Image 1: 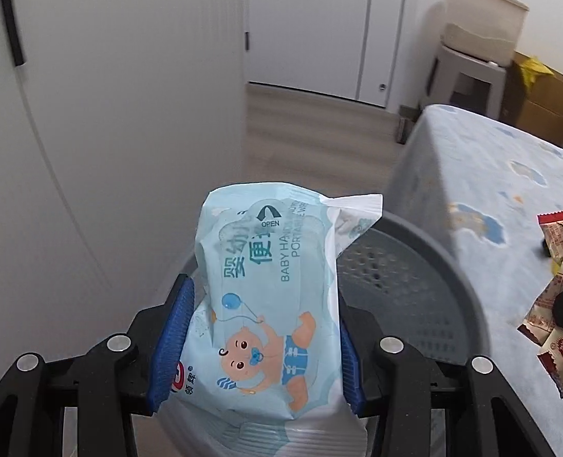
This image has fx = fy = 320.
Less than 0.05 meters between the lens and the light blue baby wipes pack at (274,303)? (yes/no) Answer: No
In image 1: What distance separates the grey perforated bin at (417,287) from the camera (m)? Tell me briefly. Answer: 0.287 meters from the camera.
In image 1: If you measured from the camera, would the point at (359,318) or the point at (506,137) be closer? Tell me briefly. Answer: The point at (359,318) is in front.
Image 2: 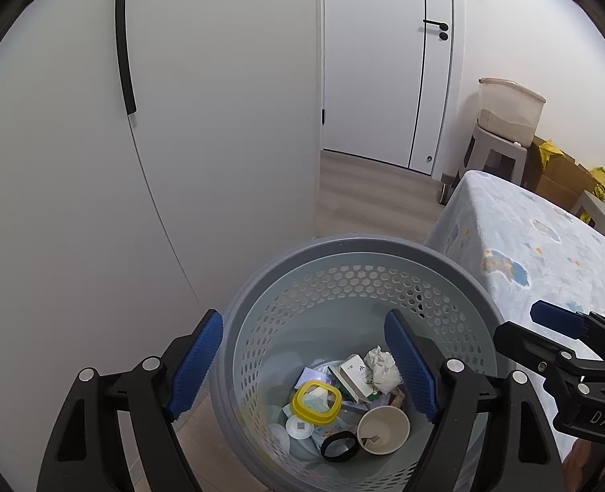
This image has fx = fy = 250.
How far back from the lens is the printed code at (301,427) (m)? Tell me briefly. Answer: That's 0.286 meters.
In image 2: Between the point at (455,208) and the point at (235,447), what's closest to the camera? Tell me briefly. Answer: It's the point at (235,447).
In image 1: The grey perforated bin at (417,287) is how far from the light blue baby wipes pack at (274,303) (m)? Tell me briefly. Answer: Straight line: 0.240 meters.
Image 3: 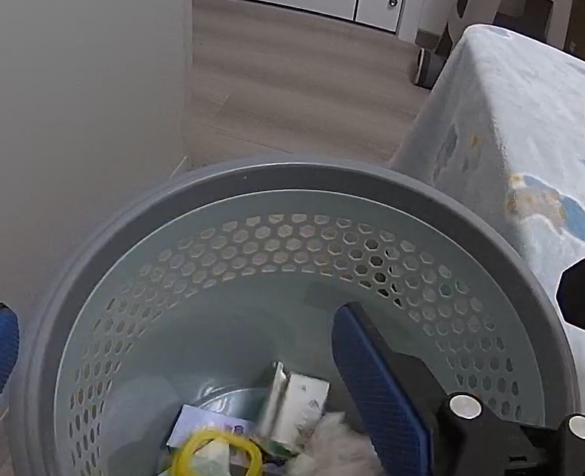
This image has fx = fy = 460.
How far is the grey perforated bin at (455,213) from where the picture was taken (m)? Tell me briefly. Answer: 0.252 meters, roughly.
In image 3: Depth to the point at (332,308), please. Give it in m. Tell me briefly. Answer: The depth is 0.339 meters.
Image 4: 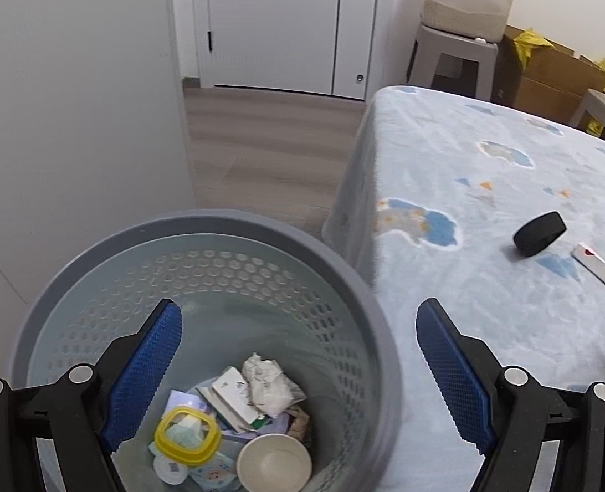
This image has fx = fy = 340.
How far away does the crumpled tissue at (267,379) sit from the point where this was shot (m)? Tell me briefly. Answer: About 0.338 meters from the camera.
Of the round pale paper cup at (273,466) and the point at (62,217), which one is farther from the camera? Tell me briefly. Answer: the point at (62,217)
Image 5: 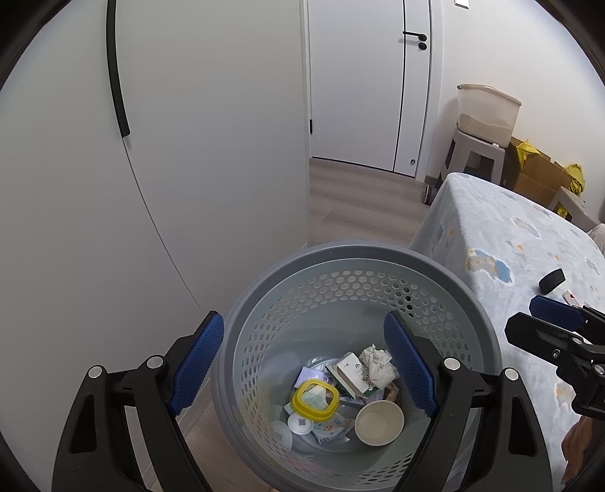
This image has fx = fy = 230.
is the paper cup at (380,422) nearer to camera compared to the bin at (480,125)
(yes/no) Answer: Yes
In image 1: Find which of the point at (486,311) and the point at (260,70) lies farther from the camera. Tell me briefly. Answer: It would be the point at (260,70).
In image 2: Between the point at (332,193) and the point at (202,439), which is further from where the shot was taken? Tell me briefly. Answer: the point at (332,193)
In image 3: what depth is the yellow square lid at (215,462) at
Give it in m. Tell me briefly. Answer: 0.333 meters.
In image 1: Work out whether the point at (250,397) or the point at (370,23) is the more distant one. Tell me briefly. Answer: That would be the point at (370,23).
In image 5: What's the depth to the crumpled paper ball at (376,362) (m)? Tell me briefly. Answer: Maybe 0.316 meters.
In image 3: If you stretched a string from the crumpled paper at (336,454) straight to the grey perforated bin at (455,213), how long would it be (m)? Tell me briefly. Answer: It's about 0.204 meters.
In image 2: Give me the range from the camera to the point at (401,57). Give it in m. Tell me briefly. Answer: Its depth is about 1.035 meters.
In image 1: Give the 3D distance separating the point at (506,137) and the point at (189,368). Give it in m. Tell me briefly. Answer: They're about 0.656 meters apart.
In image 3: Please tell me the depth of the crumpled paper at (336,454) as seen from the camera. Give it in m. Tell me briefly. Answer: 0.331 meters or so.
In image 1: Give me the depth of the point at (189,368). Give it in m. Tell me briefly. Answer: The depth is 0.087 meters.
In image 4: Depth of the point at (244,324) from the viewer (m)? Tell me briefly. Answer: I'd say 0.344 meters.
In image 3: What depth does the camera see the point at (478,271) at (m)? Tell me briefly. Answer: Approximately 0.253 meters.
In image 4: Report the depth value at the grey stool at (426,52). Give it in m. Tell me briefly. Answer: Around 0.970 meters.
